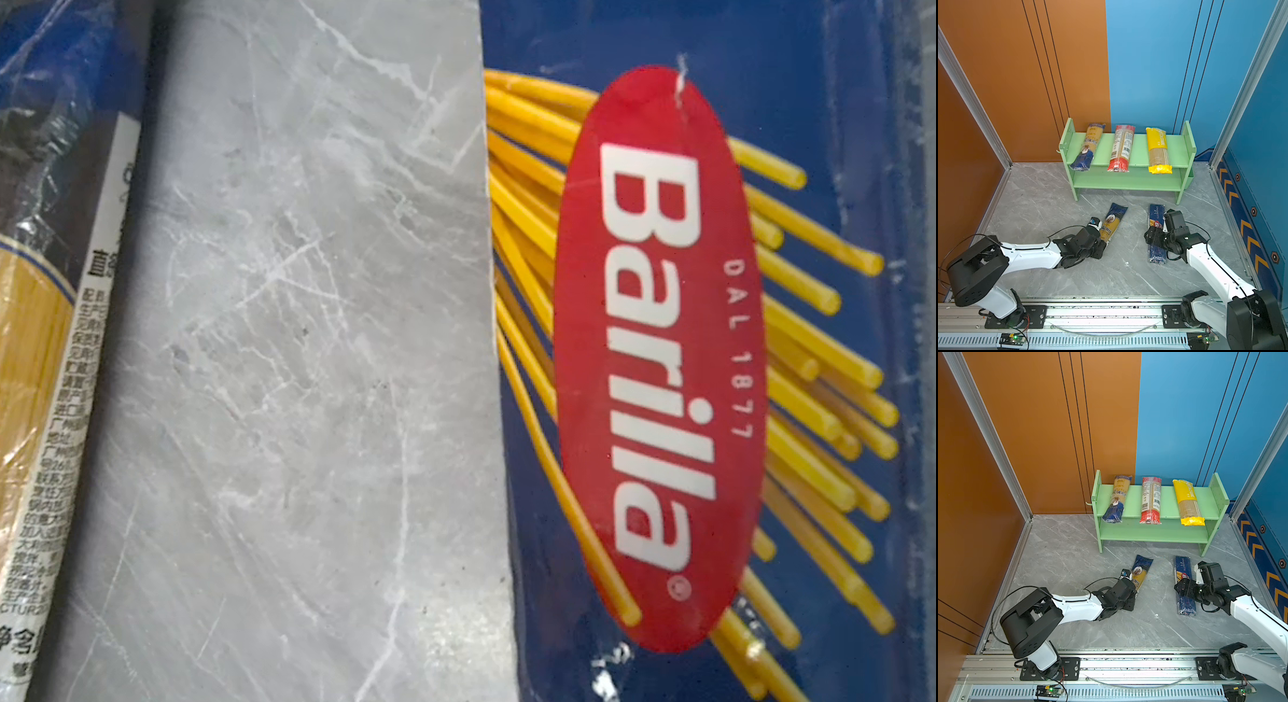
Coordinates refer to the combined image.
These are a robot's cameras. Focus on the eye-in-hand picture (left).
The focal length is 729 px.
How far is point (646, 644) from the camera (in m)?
0.11
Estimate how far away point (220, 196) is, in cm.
20.4
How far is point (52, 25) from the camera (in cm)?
19.2
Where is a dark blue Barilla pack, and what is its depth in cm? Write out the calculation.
Pixel: (696, 325)
Endpoints: (504, 416), (922, 395)
Size in pixels = sqrt((922 - 504)**2 + (416 - 395)**2) = 419 px
Physical size ~ 6.5 cm
Distance = focal length * physical size / size in pixels = 729 * 6.5 / 419 = 11.3 cm
